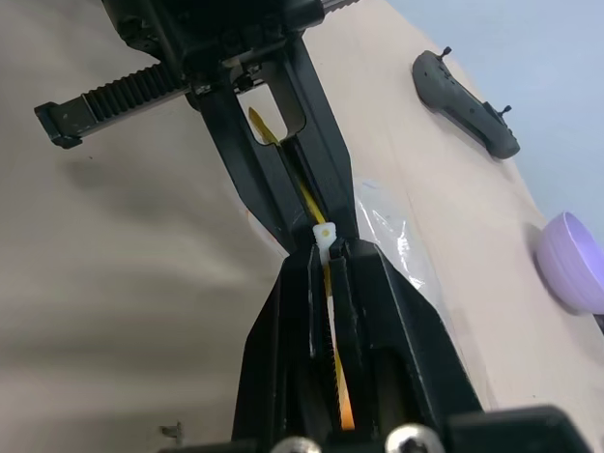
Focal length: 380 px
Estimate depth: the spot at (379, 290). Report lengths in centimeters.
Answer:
7.1 centimetres
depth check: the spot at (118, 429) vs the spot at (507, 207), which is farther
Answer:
the spot at (507, 207)
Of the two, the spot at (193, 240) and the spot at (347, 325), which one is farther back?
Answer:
the spot at (193, 240)
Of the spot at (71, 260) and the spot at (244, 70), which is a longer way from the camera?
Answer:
the spot at (71, 260)
